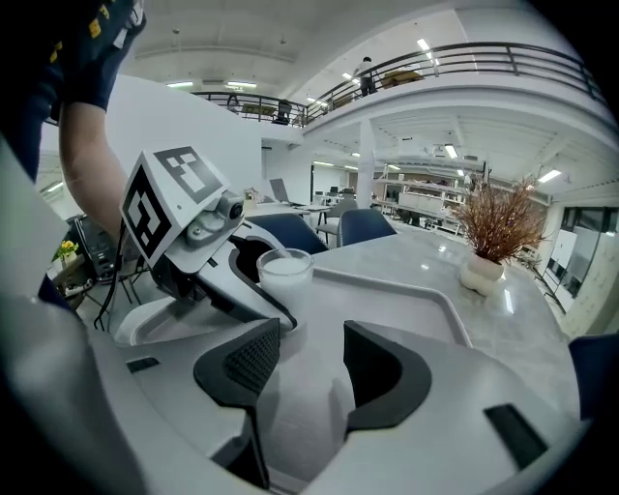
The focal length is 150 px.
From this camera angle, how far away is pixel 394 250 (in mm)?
429

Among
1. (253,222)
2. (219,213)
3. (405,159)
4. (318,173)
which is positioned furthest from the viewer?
(318,173)

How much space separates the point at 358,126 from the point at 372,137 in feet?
2.355

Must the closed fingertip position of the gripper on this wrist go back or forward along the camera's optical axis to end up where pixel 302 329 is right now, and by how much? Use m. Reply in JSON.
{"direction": "forward", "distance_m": 0.065}

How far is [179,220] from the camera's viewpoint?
0.073 meters

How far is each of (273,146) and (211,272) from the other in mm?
5617

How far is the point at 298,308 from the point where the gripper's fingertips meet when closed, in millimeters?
32

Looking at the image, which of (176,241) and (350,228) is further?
(350,228)

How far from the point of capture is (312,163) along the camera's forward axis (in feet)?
17.366

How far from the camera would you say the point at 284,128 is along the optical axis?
353.8 cm

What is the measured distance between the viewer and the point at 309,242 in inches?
20.11

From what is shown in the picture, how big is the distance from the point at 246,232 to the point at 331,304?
15.5 cm

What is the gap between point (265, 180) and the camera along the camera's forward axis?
15.109ft

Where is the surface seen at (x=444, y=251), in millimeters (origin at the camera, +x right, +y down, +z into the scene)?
(492, 9, 423)

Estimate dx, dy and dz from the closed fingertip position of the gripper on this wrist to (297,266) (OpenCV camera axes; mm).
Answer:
(-5, -37, 29)

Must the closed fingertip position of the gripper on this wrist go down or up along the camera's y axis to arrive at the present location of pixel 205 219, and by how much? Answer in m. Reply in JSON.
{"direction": "up", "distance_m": 0.078}

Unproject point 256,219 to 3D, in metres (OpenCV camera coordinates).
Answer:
(-0.163, -0.090, 0.428)

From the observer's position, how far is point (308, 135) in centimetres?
379.4

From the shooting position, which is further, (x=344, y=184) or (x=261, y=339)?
(x=344, y=184)

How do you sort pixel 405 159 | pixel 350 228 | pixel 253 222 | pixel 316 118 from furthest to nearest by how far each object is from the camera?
pixel 316 118 > pixel 405 159 > pixel 350 228 > pixel 253 222

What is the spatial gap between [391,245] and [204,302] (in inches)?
21.45

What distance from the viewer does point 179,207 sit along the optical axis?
7.5cm

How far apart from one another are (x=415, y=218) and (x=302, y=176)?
13.802ft

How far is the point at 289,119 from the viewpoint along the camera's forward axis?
3673 mm

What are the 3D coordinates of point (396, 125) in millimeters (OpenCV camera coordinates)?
(2013, -2912, 2503)

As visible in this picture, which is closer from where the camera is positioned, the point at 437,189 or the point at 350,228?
the point at 350,228

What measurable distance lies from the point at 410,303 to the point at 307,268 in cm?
18.8
